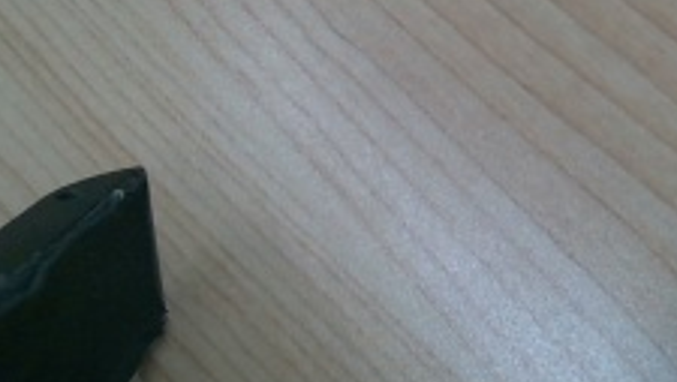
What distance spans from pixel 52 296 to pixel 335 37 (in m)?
0.069

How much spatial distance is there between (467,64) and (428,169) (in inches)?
0.86

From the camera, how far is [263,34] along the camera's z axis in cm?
12.0

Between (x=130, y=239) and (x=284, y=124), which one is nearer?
(x=130, y=239)

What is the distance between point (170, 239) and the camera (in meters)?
0.106

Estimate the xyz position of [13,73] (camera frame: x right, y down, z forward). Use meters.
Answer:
(-0.056, -0.021, 0.121)

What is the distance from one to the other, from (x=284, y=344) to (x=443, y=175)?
1.41 inches

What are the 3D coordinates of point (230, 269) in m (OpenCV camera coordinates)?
(-0.016, 0.012, 0.103)

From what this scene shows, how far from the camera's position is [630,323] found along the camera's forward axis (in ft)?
0.307

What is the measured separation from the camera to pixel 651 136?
0.343 ft

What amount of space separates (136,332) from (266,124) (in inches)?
1.67

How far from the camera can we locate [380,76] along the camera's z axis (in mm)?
114

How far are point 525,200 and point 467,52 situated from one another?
3.0 cm

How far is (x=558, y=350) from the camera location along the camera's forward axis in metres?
0.093

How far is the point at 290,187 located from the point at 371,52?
0.096 feet

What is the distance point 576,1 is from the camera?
117 mm

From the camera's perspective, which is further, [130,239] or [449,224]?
[449,224]

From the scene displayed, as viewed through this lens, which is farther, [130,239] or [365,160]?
[365,160]

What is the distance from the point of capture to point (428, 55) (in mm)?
115

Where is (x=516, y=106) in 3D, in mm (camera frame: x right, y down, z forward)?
(31, -15, 109)

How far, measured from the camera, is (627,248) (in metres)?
0.098
